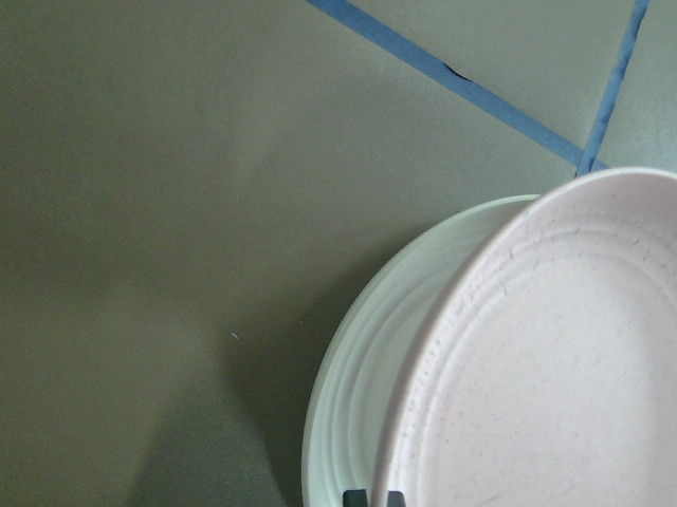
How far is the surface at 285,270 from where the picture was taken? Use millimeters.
213

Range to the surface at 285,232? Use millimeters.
212

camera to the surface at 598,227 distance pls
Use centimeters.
20.8

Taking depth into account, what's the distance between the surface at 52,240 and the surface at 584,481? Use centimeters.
23.4

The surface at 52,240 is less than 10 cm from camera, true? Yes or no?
No

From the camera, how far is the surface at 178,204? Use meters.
0.195

